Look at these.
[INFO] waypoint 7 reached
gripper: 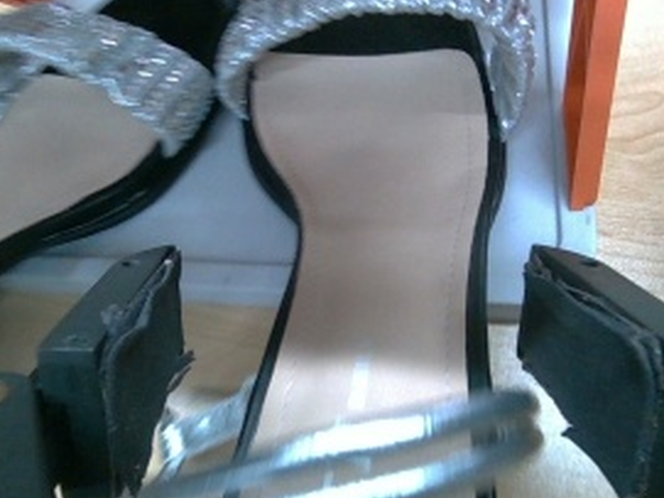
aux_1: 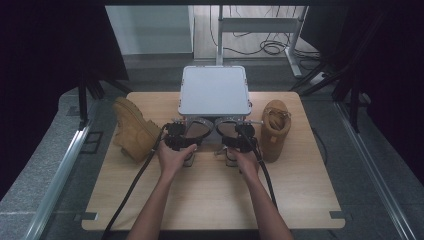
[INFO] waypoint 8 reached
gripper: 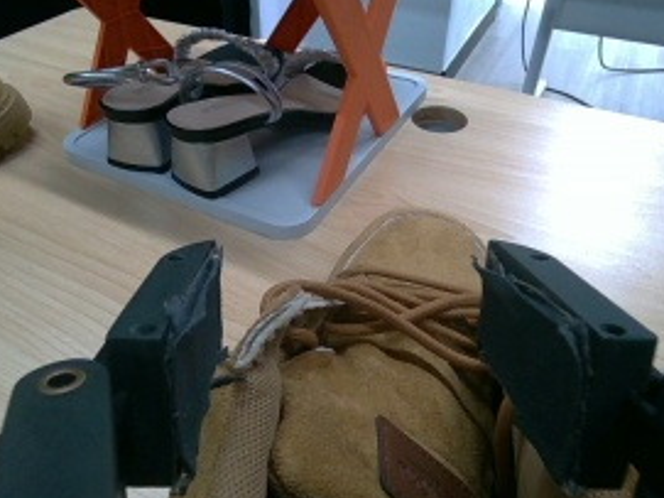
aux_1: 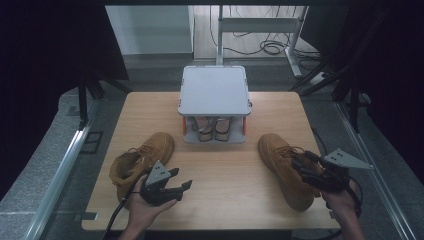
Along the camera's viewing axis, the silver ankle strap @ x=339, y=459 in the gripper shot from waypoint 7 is 8.8 cm out.
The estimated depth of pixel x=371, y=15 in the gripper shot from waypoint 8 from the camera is 35.3 cm.
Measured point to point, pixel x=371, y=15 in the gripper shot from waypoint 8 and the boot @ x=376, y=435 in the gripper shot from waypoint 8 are 29.0 cm apart.
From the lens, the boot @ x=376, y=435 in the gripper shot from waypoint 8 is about 15.0 cm away.
